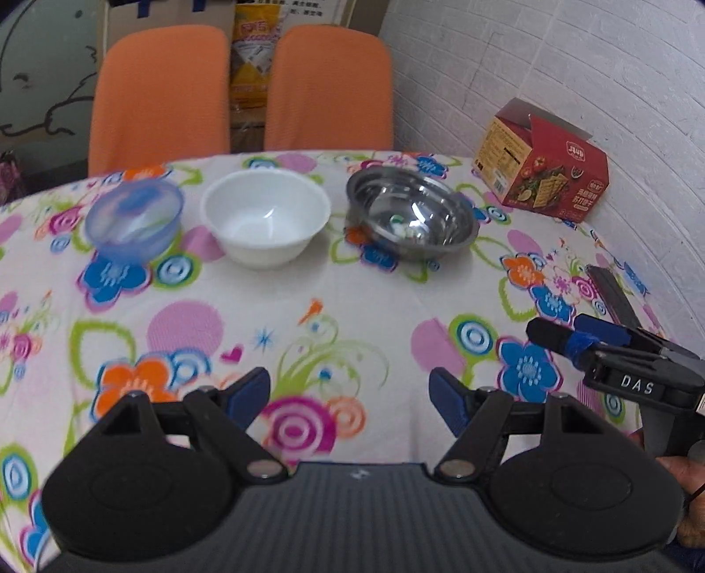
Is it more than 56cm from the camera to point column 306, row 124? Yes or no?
Yes.
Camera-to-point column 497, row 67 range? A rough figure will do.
Approx. 64cm.
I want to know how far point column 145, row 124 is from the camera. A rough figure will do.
Approx. 57cm.
